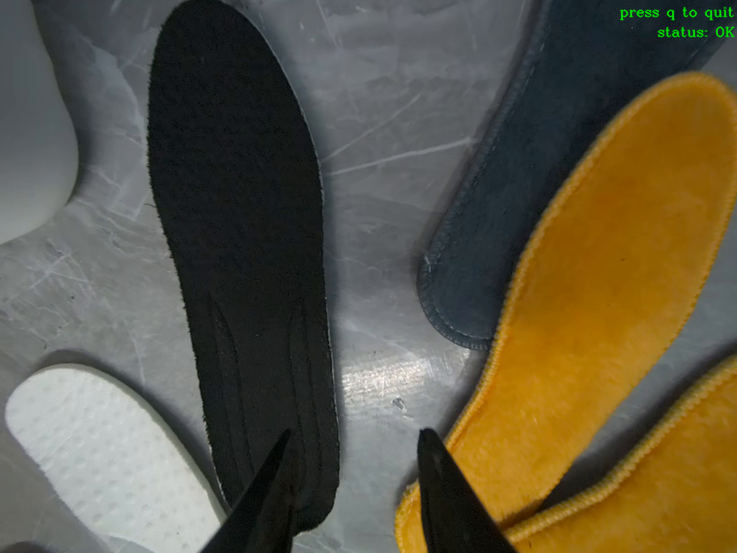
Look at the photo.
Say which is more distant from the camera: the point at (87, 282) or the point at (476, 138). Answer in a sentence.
The point at (87, 282) is farther.
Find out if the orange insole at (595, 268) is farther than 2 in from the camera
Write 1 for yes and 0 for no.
1
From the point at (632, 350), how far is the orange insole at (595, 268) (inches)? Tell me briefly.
Straight line: 1.5 in.
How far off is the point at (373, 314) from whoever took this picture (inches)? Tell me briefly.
Close to 6.1 in.
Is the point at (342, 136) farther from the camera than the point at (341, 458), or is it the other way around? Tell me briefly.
The point at (341, 458).
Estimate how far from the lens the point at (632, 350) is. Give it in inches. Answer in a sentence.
It's roughly 5.5 in from the lens.
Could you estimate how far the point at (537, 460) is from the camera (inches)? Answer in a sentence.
Its depth is about 5.9 in.
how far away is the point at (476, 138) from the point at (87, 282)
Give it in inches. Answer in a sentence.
It's about 8.2 in.
